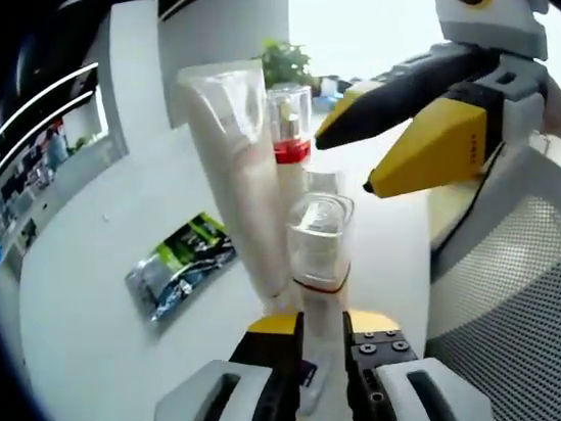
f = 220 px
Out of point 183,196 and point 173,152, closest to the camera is point 183,196.
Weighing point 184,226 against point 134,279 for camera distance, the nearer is point 134,279.
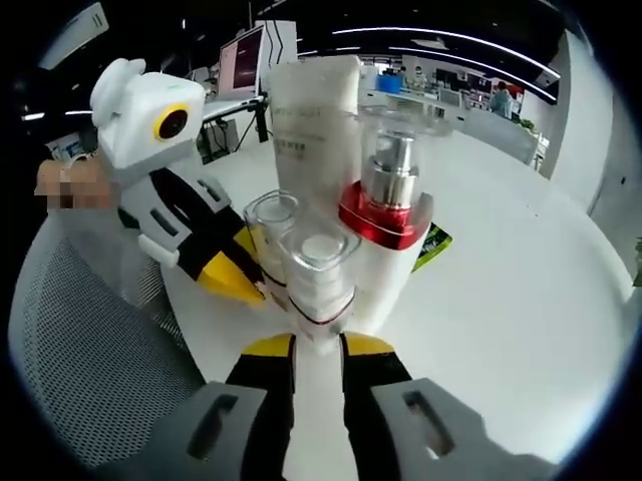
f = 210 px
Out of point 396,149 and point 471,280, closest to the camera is point 396,149.
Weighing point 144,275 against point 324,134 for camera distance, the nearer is point 324,134.
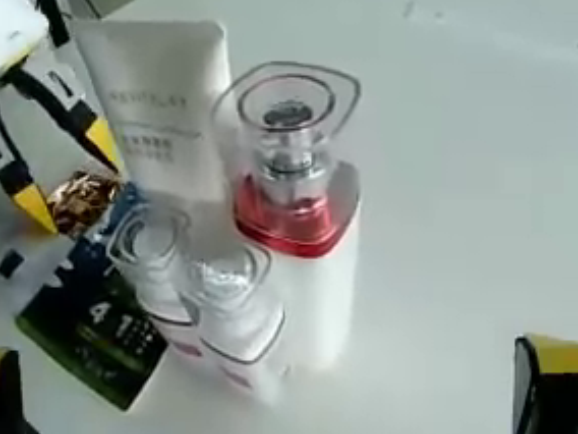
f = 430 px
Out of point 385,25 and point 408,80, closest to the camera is point 408,80.
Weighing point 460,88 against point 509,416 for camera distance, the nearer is point 509,416.
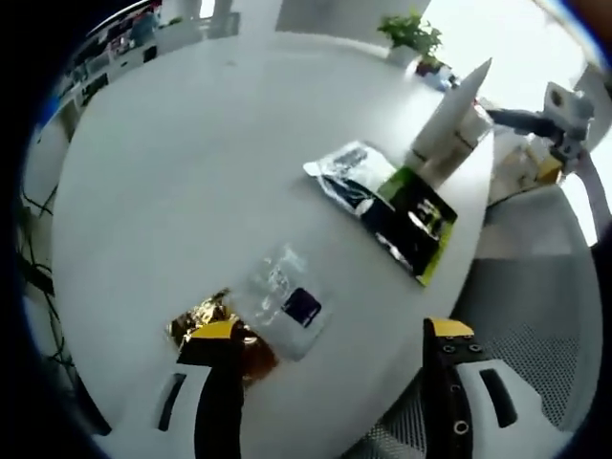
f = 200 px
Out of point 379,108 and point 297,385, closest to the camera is point 297,385.
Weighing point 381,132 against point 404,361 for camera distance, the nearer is point 404,361.
